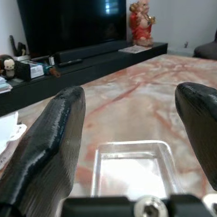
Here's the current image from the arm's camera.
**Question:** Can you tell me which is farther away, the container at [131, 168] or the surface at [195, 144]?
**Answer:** the container at [131, 168]

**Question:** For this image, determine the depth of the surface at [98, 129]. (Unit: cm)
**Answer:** ~32.5 centimeters

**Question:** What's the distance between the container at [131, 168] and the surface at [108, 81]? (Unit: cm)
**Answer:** ~34.3 centimeters

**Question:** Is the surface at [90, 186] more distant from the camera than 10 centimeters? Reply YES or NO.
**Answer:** YES

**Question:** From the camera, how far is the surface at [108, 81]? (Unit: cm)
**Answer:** ~54.0 centimeters

